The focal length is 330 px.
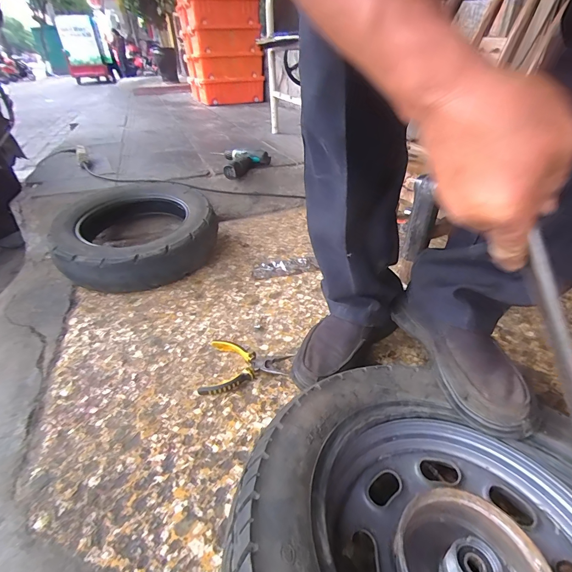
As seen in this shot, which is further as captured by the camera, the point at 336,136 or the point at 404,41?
the point at 336,136

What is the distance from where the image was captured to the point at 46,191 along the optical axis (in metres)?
1.025

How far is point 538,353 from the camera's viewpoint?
0.549 metres

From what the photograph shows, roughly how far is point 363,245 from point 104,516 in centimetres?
45.6

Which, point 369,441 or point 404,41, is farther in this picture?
point 369,441

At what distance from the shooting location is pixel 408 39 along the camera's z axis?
0.642ft

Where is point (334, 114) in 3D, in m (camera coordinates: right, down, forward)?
(0.049, -0.172, 0.332)

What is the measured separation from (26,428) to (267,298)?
1.478 feet

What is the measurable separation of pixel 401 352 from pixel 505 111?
0.448 meters

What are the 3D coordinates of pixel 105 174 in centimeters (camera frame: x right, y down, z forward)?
(-63.0, -38.9, 115.1)

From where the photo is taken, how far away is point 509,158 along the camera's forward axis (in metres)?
0.188

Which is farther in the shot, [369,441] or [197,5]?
[197,5]

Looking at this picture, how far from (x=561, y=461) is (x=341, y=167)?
375 mm

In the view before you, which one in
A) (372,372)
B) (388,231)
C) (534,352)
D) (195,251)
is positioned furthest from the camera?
(195,251)

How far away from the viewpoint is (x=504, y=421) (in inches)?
13.68

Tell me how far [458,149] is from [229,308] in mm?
557

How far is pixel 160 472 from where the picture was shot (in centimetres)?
42.5

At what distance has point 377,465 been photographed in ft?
1.193

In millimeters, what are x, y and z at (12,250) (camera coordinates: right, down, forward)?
(-1057, -139, 1280)

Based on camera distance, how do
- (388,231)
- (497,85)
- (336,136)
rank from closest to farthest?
(497,85)
(336,136)
(388,231)

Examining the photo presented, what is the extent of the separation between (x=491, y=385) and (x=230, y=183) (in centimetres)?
96.5

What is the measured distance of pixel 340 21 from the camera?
217mm

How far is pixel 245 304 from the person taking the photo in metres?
0.699
